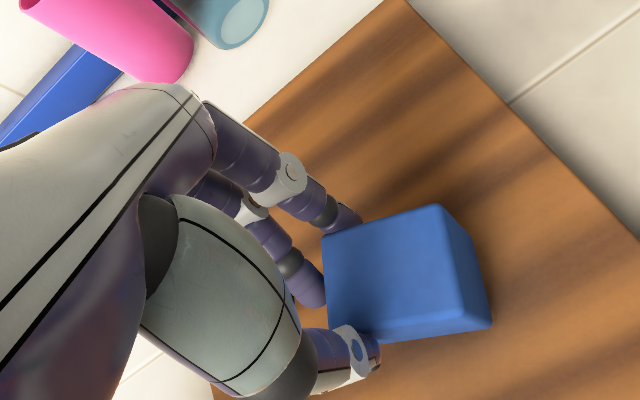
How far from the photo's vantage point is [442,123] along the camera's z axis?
215 millimetres

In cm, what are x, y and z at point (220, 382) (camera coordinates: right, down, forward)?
(-2.1, 3.9, 9.3)

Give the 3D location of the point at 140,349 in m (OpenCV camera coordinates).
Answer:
(-0.126, 0.105, 0.303)

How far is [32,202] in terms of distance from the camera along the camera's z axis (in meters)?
0.061

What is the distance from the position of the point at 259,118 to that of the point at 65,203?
22.8 cm

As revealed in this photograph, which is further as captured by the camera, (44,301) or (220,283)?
(220,283)

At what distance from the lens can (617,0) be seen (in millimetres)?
209

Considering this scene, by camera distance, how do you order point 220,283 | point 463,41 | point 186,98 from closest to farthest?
point 220,283 < point 186,98 < point 463,41

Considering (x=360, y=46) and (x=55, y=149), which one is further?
(x=360, y=46)

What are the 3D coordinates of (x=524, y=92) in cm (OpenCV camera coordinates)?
(10.4, -5.5, 21.9)

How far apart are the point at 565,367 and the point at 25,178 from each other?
175mm

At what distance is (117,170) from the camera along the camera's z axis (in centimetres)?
7.8

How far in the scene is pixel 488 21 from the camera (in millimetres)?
243

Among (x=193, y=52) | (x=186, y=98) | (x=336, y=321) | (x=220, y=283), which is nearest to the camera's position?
(x=220, y=283)

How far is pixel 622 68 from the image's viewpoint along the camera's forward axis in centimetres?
19.8

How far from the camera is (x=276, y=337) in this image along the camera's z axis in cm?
9.3

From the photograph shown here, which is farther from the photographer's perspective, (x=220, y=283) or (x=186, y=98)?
(x=186, y=98)

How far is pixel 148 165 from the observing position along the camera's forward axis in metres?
0.086

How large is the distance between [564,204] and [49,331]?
18.0 cm

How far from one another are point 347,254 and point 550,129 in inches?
4.82

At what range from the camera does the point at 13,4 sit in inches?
15.36

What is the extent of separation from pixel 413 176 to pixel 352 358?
0.109 m
